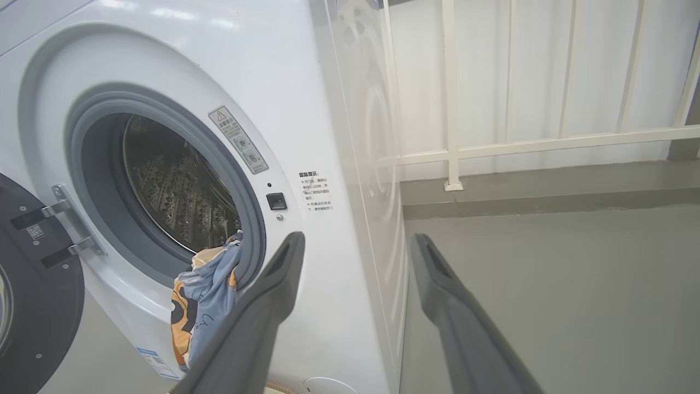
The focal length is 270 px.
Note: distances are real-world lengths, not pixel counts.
how far between point (118, 173) and point (327, 283)
=> About 43.0 centimeters.
Give the range difference of point (507, 111) relative to point (149, 292).
=> About 53.1 centimeters.
Tell me the distance from the viewpoint to point (438, 173).
=> About 125.9 centimeters.
What is the distance between the camera and point (118, 173)?
=> About 46.0 centimeters.
